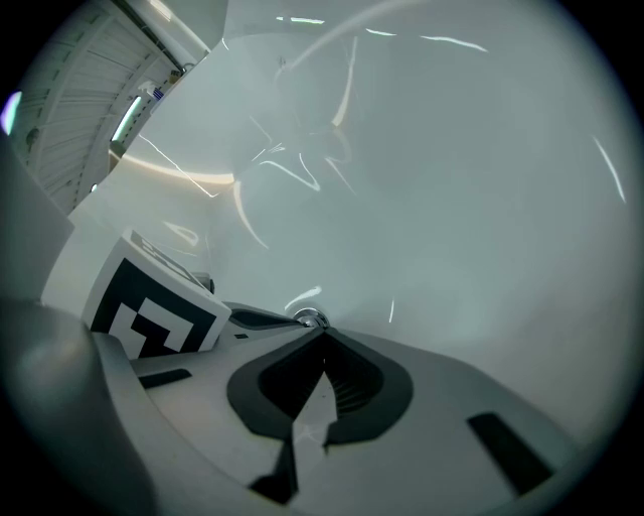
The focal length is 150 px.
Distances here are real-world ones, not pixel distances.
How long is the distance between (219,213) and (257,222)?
233 millimetres

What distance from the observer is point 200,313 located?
0.224 ft

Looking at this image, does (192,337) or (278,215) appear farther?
(278,215)

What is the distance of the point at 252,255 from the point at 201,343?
0.25m

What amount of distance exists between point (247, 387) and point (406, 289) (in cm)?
15.5

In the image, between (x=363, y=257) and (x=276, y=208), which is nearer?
(x=363, y=257)

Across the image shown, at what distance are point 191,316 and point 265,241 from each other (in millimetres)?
245

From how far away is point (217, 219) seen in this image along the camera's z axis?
433 millimetres

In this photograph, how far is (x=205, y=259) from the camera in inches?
14.43

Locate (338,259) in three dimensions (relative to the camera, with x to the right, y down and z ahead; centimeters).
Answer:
(1.9, 0.7, 19.9)

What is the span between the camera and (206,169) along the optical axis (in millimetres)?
486

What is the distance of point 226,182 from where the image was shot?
0.52 metres

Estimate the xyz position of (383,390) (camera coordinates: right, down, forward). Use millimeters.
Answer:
(22, 50, 43)

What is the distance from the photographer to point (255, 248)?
0.31m

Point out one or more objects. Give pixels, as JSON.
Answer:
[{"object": "stopper", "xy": [311, 320]}]

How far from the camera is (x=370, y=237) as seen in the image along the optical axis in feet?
0.59

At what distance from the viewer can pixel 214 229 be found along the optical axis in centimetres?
41.5
